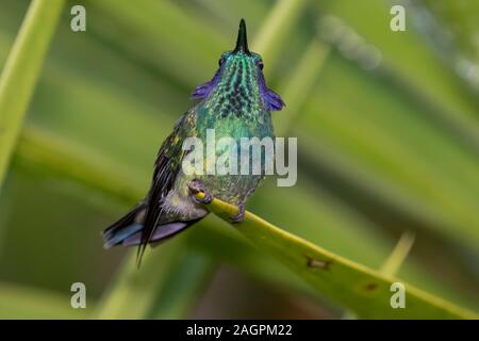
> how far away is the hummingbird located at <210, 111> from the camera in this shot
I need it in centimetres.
approximately 33.7cm
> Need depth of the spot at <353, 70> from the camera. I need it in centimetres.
approximately 47.1cm
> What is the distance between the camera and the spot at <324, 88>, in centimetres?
approximately 46.2cm
